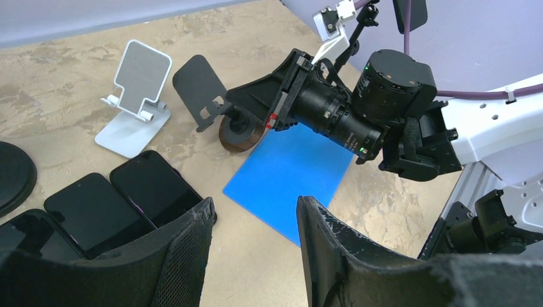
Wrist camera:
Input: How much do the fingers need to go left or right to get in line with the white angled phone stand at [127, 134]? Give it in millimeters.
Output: Maybe 217 millimeters to the left.
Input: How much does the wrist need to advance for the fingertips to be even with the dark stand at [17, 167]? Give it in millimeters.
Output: Estimated 134 millimeters.
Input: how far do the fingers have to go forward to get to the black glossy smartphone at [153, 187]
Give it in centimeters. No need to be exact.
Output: Approx. 15 centimeters.
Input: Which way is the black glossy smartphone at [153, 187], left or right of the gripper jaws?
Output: My answer: left.
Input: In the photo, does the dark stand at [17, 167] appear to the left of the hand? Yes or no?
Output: yes
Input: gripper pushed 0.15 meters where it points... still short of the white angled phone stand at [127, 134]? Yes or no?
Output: yes
